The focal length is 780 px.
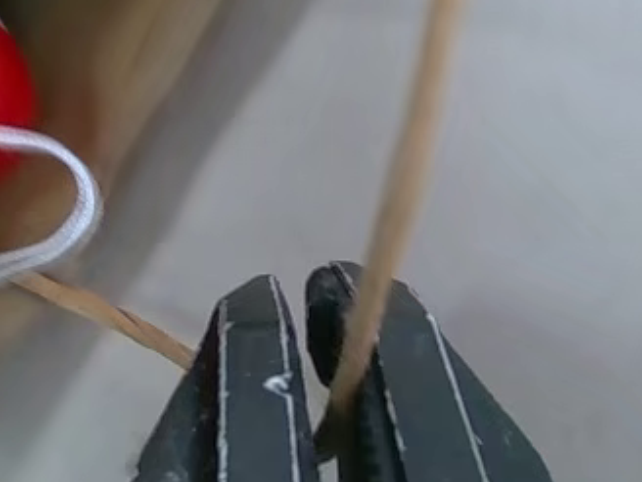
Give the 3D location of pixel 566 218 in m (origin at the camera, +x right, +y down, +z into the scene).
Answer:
(0.042, -0.004, 0.139)

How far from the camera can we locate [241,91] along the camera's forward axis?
161 mm

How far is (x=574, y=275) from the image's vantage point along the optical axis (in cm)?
13.5

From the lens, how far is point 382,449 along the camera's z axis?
0.223 ft

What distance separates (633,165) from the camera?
0.461 feet

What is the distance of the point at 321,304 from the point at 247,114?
82 mm

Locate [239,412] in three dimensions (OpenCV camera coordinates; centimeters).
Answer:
(-0.7, 1.5, 6.8)

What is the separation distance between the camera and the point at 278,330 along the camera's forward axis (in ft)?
0.254

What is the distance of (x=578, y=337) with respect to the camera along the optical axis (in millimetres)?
130

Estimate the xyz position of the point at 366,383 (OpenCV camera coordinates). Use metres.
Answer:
(0.004, 0.013, 0.074)

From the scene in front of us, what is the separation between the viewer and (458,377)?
75 millimetres

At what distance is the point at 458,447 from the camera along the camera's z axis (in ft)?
0.223

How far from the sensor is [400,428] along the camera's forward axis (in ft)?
0.225
